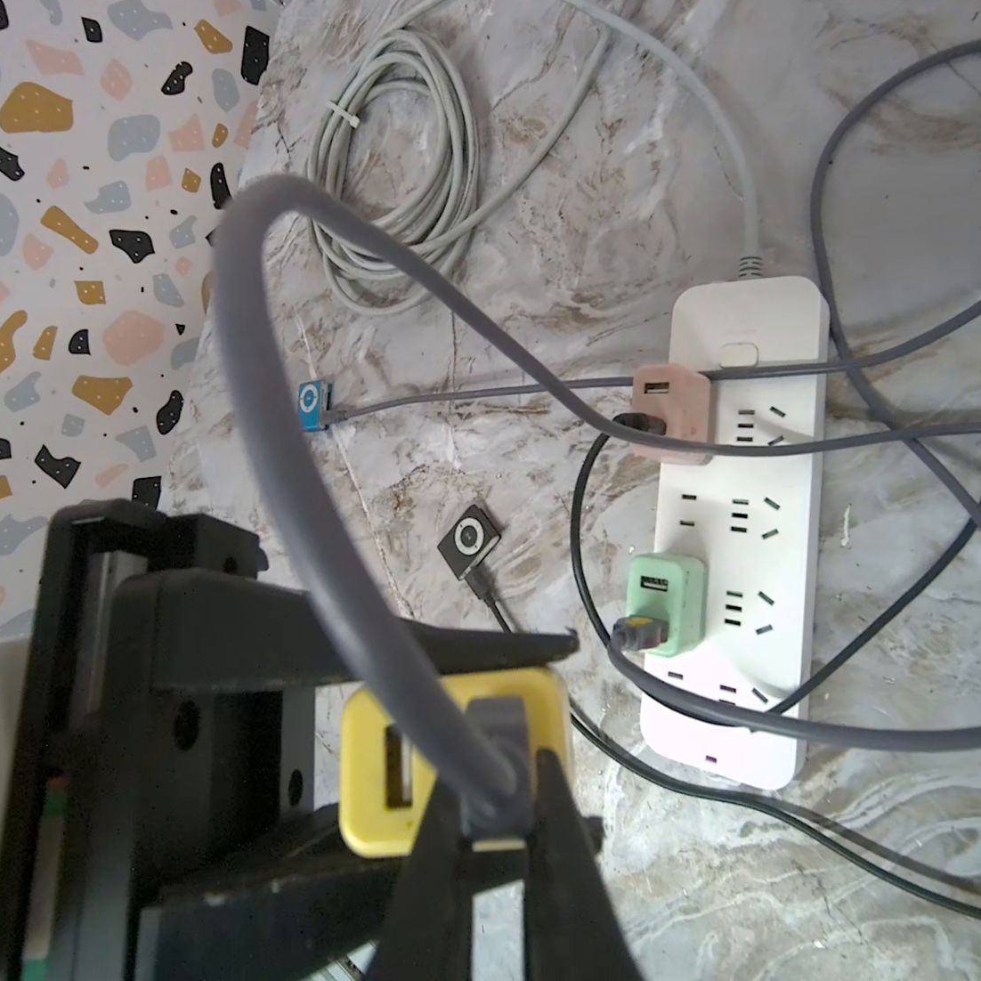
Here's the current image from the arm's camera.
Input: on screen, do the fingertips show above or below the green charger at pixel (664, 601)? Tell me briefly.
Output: The fingertips appear below the green charger at pixel (664, 601) in the picture.
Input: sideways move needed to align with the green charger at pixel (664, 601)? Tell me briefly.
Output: Looks like 7.1 centimetres to the right.
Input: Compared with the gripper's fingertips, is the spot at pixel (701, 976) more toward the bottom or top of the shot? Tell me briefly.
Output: The spot at pixel (701, 976) is nearer the bottom of the shot than the gripper's fingertips.
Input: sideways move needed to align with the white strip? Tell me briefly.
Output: Looks like 13.3 centimetres to the right.
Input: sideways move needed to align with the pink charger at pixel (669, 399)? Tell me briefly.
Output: Looks like 7.6 centimetres to the right.
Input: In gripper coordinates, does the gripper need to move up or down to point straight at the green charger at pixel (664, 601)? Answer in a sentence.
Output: Move the gripper down.
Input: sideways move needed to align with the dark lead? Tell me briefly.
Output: Looks like 1.5 centimetres to the left.
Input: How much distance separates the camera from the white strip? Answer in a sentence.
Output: The camera is 28.5 centimetres from the white strip.
